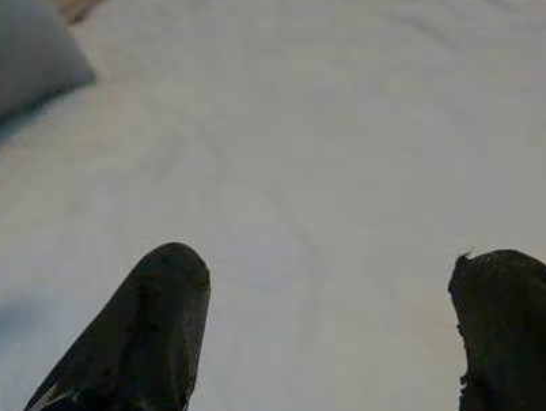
Operator: Work out how far the point at (170, 150) is from the camera's viewpoint.
Robot: 0.460 m
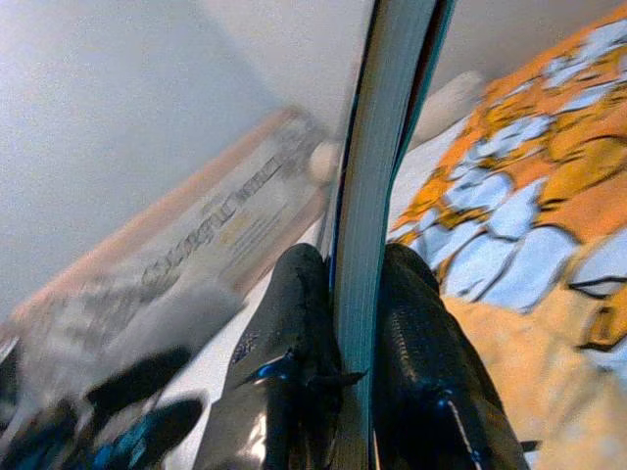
Operator: Work out how far the point at (457, 194) is from the camera's viewpoint.
Robot: 0.753 m
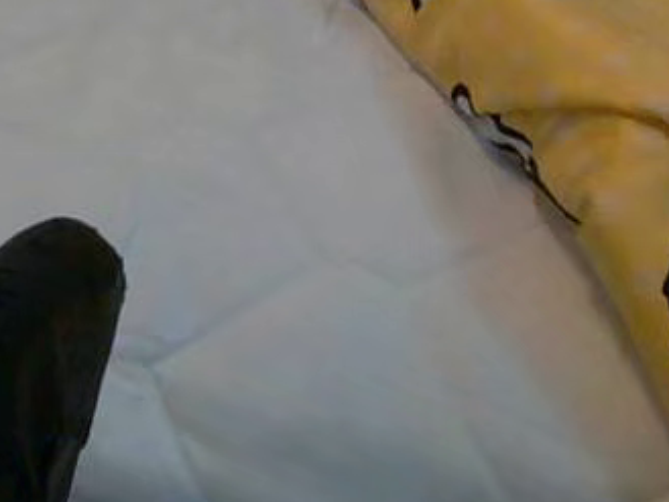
Operator: Work out how far the point at (5, 86) is from the camera's viewpoint.
Robot: 0.441 m
